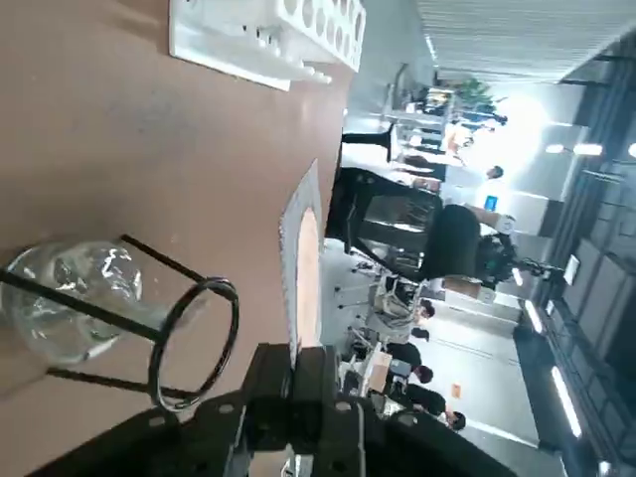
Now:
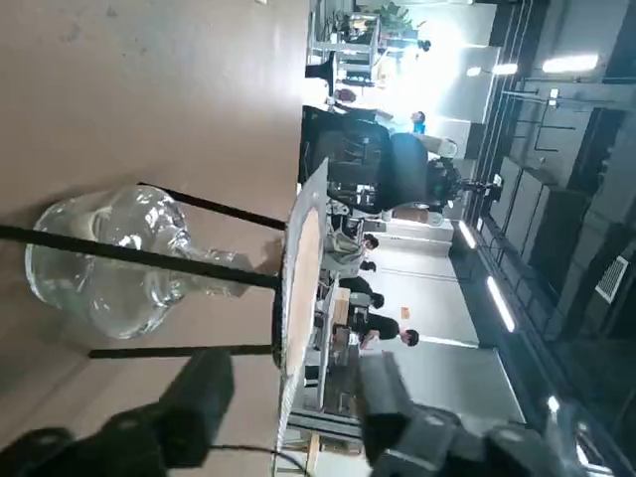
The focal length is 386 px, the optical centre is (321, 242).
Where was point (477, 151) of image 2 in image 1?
[553, 230]
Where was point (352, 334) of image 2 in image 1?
[388, 403]
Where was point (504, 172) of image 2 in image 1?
[581, 255]
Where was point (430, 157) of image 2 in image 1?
[486, 231]
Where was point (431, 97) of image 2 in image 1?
[507, 171]
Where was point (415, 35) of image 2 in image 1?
[491, 110]
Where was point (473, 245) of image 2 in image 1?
[540, 330]
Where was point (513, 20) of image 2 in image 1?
[602, 102]
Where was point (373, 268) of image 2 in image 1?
[426, 337]
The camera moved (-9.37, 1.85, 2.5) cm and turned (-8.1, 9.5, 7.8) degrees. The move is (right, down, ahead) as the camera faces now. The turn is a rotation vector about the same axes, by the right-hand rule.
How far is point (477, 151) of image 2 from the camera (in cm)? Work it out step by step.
Same point in image 1: (553, 230)
Lens distortion: small
Corrected for the turn = (553, 230) rotated by (8.1, -9.5, -7.8) degrees = (470, 152)
Disparity in x = 470 - 477 = -7 px, too small to triangulate
Depth ≈ 572.8 cm
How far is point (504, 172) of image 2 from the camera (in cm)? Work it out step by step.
Same point in image 1: (581, 255)
Lens distortion: small
Corrected for the turn = (581, 255) rotated by (8.1, -9.5, -7.8) degrees = (495, 173)
Disparity in x = 495 - 504 = -9 px, too small to triangulate
Depth ≈ 571.7 cm
